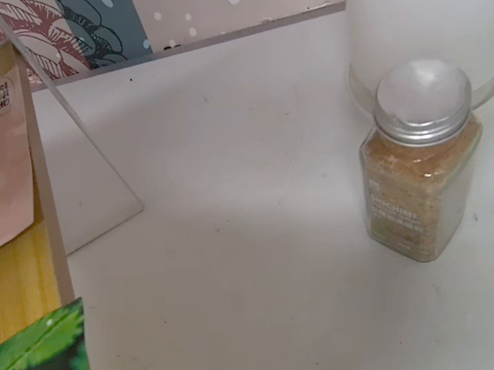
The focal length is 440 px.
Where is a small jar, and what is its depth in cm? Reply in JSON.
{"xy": [419, 145], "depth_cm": 20.6}
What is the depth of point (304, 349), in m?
0.283
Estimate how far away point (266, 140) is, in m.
0.377
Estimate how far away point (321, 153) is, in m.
0.351
